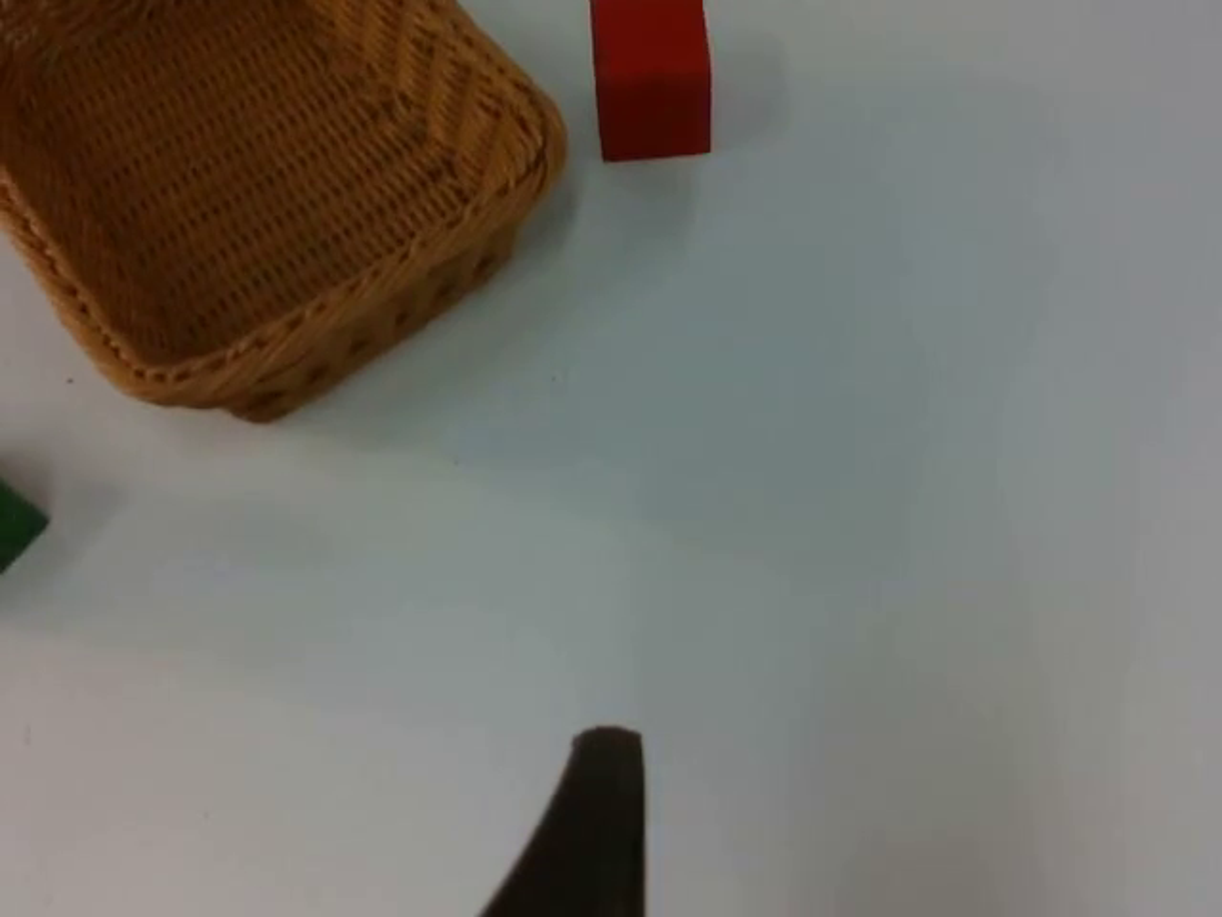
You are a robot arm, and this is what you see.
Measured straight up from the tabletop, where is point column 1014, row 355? 0.0 in
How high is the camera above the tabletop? 15.6 in
